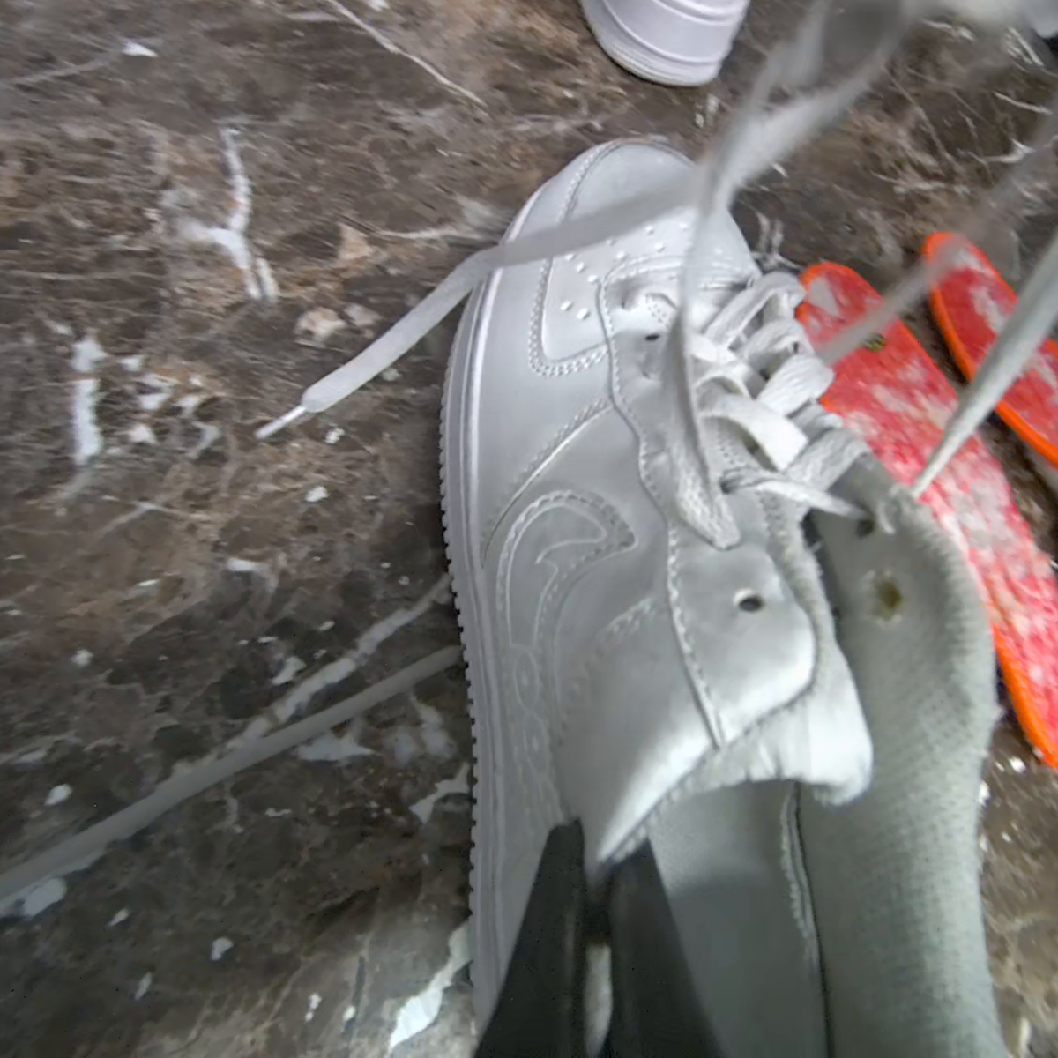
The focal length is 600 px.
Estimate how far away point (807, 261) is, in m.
0.305
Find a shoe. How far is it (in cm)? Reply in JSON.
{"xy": [666, 41], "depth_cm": 28.5}
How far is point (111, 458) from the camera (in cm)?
17.4
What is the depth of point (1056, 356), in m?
0.325
